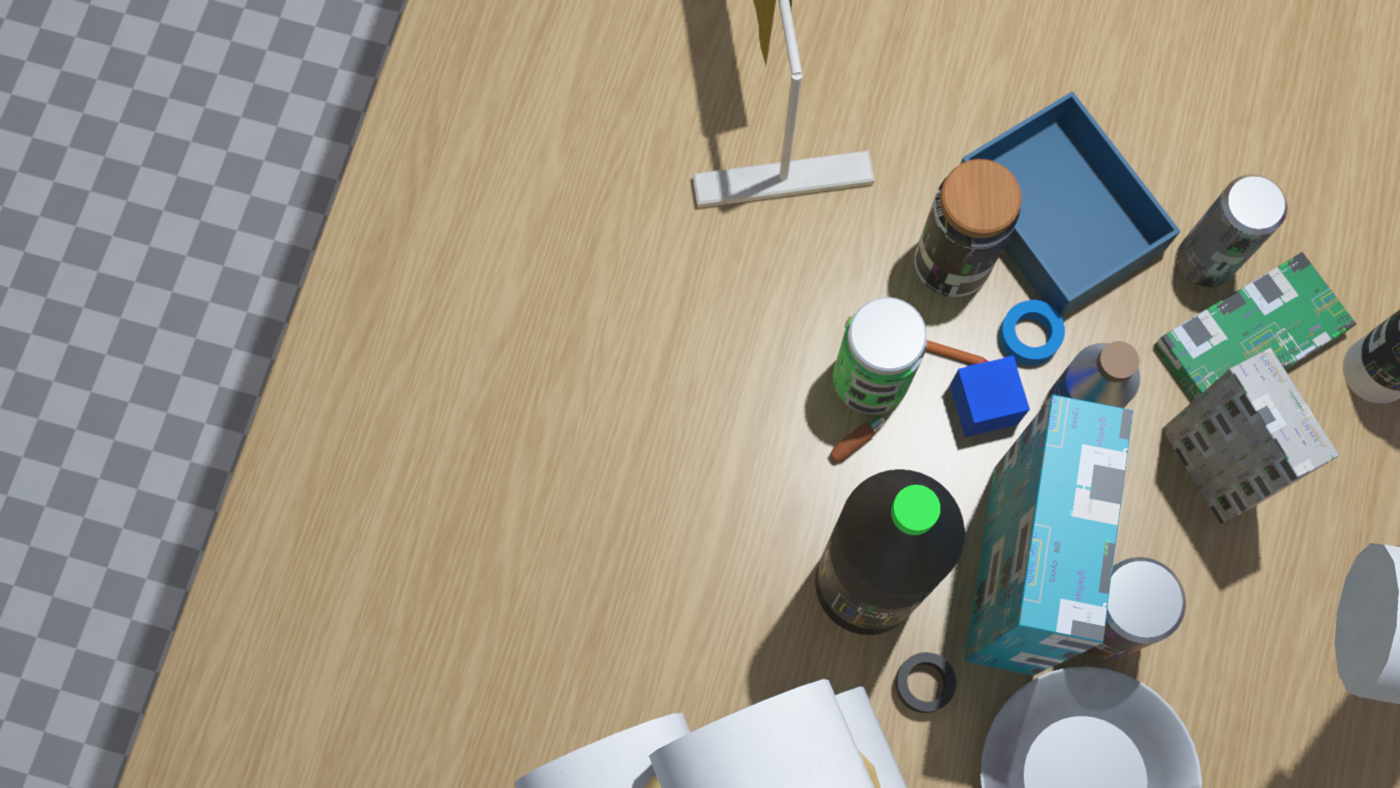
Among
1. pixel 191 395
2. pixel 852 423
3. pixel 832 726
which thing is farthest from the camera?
pixel 191 395

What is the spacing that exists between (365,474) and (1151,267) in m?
0.71

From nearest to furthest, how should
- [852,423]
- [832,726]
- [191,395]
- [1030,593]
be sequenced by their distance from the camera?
[832,726]
[1030,593]
[852,423]
[191,395]

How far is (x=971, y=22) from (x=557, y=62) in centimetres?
38.6

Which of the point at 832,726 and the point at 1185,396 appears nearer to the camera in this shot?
the point at 832,726

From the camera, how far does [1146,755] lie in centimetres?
127.7

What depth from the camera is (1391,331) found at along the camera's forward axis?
4.187 ft

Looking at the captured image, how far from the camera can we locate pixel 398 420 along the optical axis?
135.9cm

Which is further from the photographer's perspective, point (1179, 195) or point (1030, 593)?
point (1179, 195)

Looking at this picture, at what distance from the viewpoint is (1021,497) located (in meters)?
1.17

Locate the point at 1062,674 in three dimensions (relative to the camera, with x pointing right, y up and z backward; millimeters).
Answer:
(294, -228, -1278)

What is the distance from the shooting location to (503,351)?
137.6cm

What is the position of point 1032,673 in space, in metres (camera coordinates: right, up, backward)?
(0.272, -0.229, -1.289)

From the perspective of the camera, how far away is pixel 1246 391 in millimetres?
1179

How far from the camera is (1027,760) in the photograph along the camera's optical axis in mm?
1278

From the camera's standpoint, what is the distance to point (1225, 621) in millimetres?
1313

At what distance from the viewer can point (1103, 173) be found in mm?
1416

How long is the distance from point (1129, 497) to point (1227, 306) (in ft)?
0.62

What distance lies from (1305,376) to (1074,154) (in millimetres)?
281

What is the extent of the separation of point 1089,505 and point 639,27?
641 millimetres

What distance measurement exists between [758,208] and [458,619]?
0.45m

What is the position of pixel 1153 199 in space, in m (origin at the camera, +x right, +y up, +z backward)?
(0.392, 0.168, -1.363)

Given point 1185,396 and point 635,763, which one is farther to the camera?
point 1185,396
